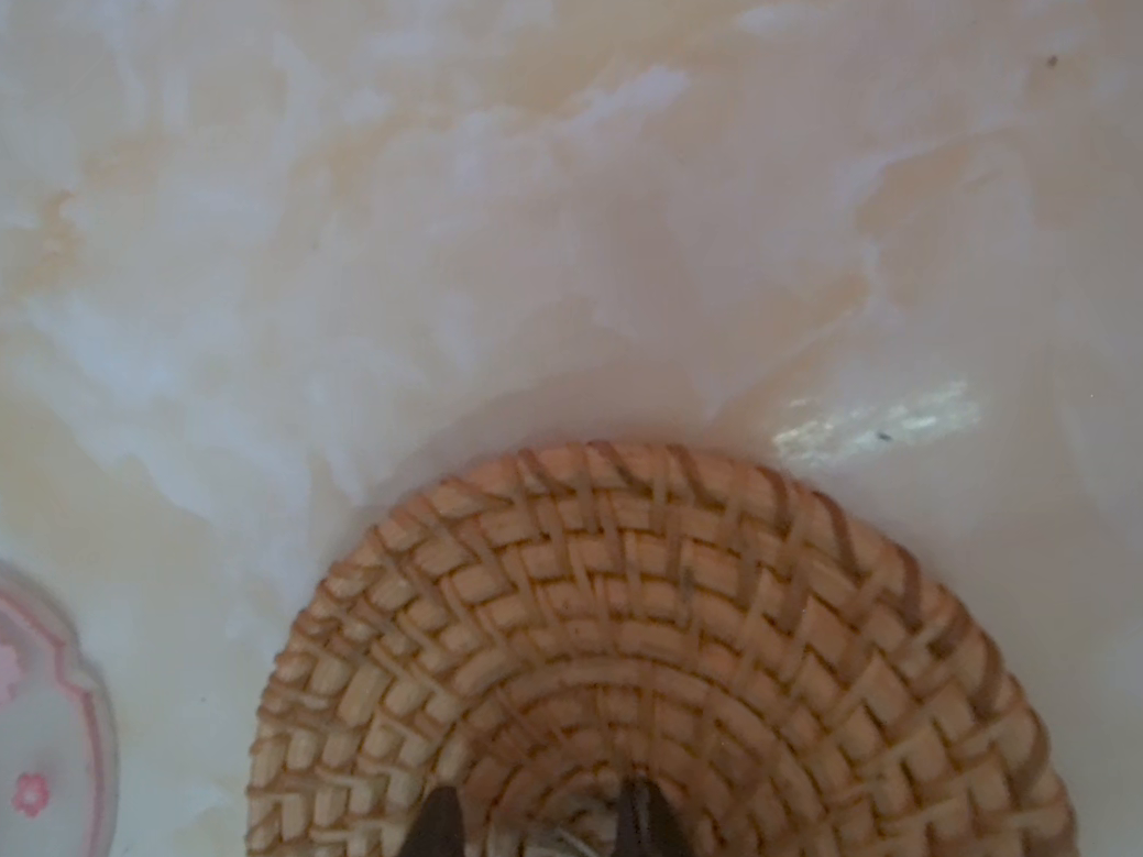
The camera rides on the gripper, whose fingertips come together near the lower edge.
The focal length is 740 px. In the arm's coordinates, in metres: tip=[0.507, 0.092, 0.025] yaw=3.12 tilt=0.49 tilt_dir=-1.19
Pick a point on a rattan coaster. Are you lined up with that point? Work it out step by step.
Rattan coaster: pixel (662, 687)
Going straight down, the gripper lands at: (538, 824)
Gap right in the image ≈ 0.016 m
Gap up in the image ≈ 0.018 m
Image right, in the arm's axes = (cos(yaw), sin(yaw)) = (cos(3.12), sin(3.12)) = (-1.000, 0.022)
Image up, in the arm's axes = (-sin(yaw), cos(yaw)) = (-0.022, -1.000)
Move = gap right × image right + gap up × image up = 0.016 × (-1.000, 0.022) + 0.018 × (-0.022, -1.000) = (-0.016, -0.018) m
New position = tip + move = (0.507, 0.092) + (-0.016, -0.018) = (0.491, 0.074) m
Length of the move = √((-0.016)² + (-0.018)²) = 0.024 m
Lined up (within 0.02 m)? 0.024 ≥ 0.02, so no
